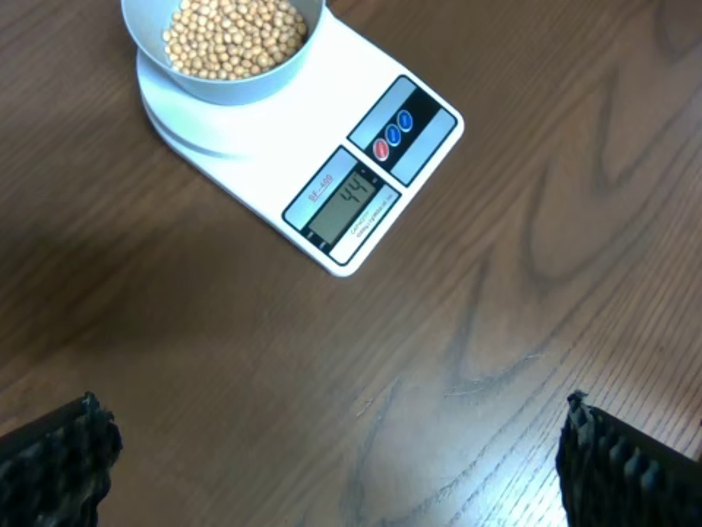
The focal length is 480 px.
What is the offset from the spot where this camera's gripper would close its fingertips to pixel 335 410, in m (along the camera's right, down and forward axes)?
(-0.007, 0.063, 0.219)

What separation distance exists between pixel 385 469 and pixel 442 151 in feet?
0.730

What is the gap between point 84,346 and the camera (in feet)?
1.015

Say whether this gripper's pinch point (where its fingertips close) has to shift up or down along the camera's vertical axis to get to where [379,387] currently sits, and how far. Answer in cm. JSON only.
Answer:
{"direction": "down", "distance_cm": 4.9}

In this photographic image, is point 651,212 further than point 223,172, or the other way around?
point 651,212

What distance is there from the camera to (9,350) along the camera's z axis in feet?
1.000

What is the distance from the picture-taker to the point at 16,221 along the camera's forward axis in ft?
1.063

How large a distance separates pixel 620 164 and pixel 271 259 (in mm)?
279

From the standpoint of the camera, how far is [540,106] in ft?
1.240

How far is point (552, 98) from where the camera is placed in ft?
1.249

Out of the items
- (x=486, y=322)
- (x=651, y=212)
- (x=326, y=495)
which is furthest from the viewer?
(x=651, y=212)

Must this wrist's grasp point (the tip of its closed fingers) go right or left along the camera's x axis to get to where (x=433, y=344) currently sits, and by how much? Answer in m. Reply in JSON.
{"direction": "right", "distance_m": 0.060}

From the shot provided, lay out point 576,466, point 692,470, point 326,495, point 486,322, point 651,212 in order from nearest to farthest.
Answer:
1. point 692,470
2. point 576,466
3. point 326,495
4. point 486,322
5. point 651,212

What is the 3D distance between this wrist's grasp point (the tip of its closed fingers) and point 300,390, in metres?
0.227

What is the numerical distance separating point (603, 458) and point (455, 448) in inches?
9.69

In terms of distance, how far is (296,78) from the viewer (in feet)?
1.057

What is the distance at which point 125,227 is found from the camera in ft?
1.080

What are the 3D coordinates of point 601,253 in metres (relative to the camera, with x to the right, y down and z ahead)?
(0.186, -0.007, 0.354)

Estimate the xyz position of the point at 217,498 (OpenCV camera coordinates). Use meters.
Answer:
(-0.085, 0.148, 0.296)

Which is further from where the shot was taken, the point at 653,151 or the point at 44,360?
the point at 653,151

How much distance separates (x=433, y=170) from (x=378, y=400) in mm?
165

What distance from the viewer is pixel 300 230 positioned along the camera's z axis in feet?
1.045

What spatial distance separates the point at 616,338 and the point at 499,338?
0.282 ft

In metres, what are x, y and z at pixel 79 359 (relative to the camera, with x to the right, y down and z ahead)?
(-0.179, 0.063, 0.307)

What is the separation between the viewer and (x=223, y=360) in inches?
12.40

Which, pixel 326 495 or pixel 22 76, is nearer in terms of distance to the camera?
pixel 326 495

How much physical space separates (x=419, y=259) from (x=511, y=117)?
0.456 feet
